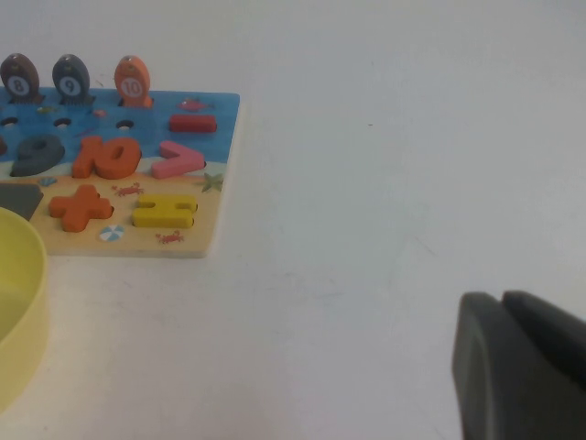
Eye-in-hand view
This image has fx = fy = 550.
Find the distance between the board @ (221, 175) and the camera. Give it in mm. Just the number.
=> 378
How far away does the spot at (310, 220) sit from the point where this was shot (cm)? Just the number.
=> 34.9
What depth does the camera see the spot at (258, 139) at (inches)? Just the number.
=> 16.5
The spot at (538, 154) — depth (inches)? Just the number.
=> 15.5
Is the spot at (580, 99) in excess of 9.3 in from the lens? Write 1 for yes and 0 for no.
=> 1
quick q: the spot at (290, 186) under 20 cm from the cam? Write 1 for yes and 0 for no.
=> 0
